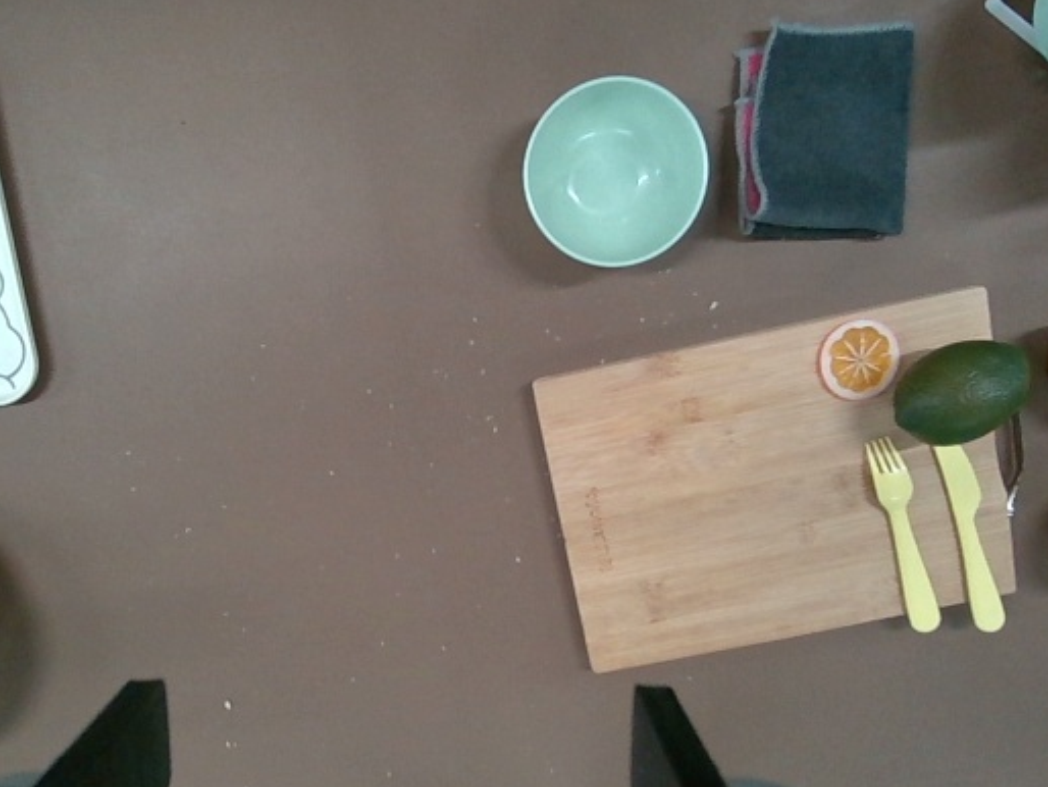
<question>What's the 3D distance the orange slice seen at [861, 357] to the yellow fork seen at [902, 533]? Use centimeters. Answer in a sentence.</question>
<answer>The yellow fork lies at a distance from the orange slice of about 13.8 cm.</answer>
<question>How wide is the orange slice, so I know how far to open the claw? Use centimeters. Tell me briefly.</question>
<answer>The true width of the orange slice is 5.8 cm.</answer>
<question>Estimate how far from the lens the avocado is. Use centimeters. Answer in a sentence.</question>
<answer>The z-distance from the camera to the avocado is 51.0 cm.</answer>
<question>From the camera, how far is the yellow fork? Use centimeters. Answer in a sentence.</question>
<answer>Judging by eye, the yellow fork is 58.5 cm from the camera.</answer>
